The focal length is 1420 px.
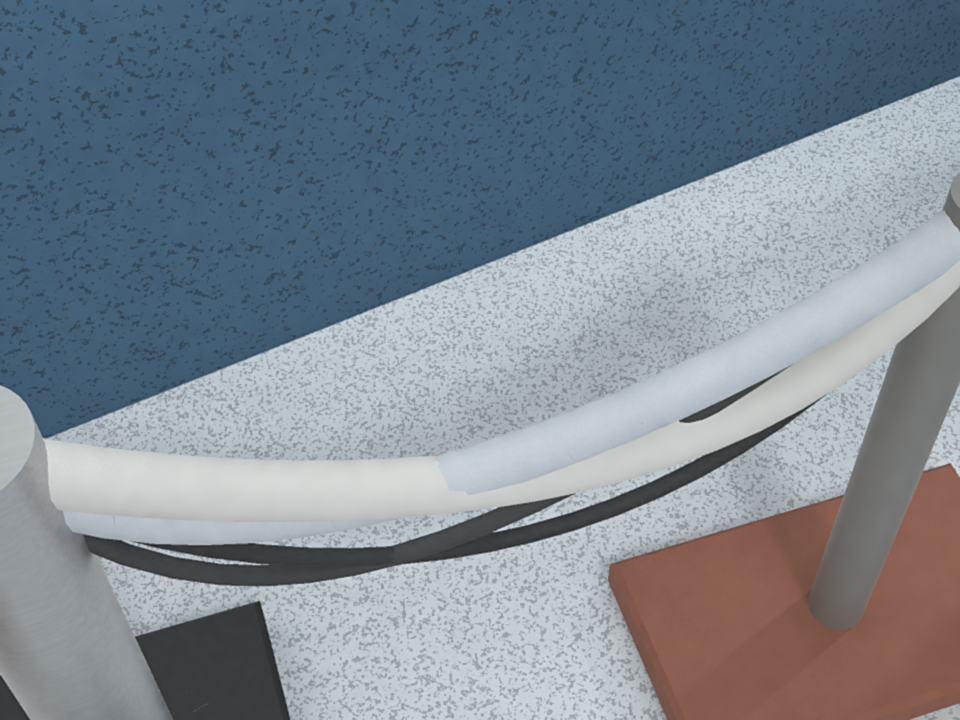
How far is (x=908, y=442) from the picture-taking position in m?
0.36

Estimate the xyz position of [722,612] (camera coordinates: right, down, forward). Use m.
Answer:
(0.076, 0.079, 0.443)

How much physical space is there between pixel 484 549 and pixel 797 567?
0.15 m

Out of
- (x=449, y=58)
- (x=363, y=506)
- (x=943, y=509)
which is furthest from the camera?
(x=449, y=58)

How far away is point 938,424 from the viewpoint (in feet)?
1.16

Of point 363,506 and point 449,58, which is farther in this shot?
point 449,58

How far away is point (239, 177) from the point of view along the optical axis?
26.96 inches

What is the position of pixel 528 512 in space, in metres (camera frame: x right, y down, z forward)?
(0.012, 0.036, 0.336)

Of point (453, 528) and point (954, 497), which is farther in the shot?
point (954, 497)

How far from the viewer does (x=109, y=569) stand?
473mm

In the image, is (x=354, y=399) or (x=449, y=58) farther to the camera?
(x=449, y=58)

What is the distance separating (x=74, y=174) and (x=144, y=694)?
357mm

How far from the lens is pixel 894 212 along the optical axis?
56.6cm

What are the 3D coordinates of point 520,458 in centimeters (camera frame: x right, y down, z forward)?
(0.9, 2.2, 31.4)

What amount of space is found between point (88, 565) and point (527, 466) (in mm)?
96

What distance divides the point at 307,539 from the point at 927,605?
0.20 meters

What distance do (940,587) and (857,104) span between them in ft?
1.66

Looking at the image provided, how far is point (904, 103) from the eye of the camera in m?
0.60

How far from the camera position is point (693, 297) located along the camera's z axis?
21.29 inches

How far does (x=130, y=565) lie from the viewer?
0.30 meters

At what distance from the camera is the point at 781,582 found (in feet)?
1.47

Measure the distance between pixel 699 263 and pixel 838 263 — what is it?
5.4 centimetres

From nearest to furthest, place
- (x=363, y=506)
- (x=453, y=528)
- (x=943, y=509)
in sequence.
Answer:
(x=363, y=506) < (x=453, y=528) < (x=943, y=509)
